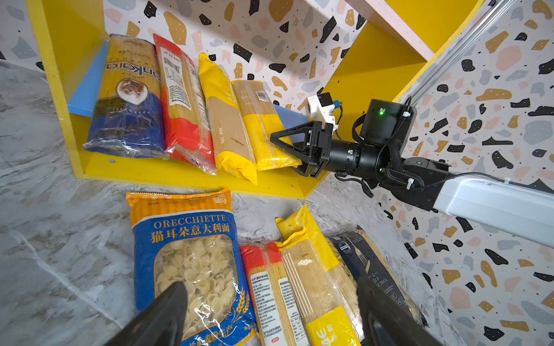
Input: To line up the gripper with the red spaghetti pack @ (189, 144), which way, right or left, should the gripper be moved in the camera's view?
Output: left
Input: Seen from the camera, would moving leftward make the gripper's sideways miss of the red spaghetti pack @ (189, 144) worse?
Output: no
